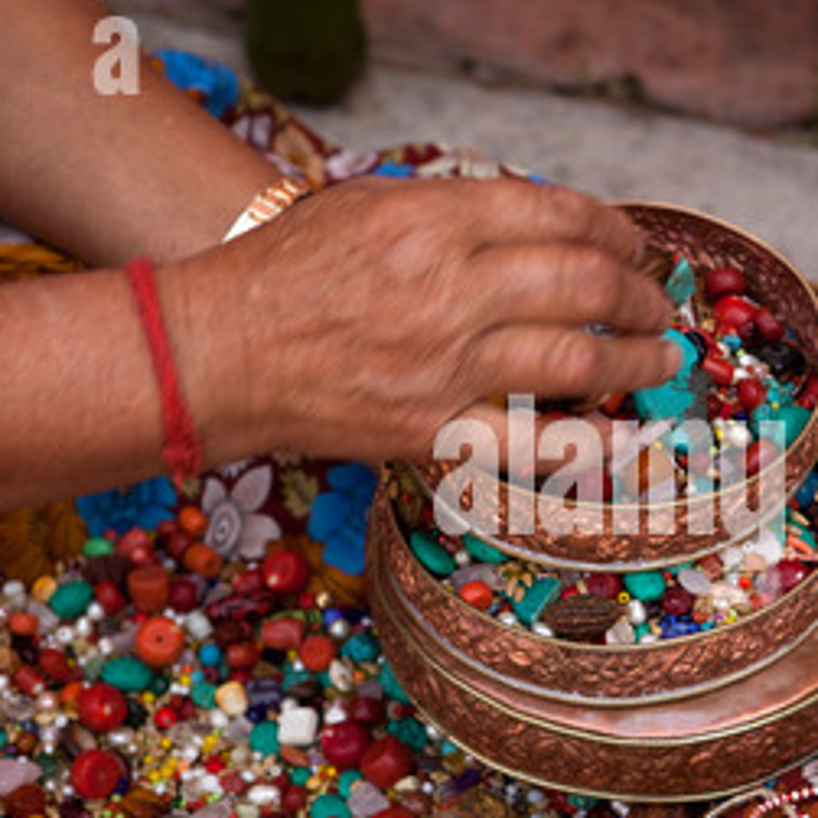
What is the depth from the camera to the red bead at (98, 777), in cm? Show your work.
Edge pixels: (69, 774), (127, 774)
Physical size parallel to the image plane ≈ 2.0 cm
Size in pixels = 127 − 69 = 58 px
Focal length ≈ 2000 px
Distance = focal length × physical size / size in pixels = 2000 × 2.0 / 58 = 69.0 cm
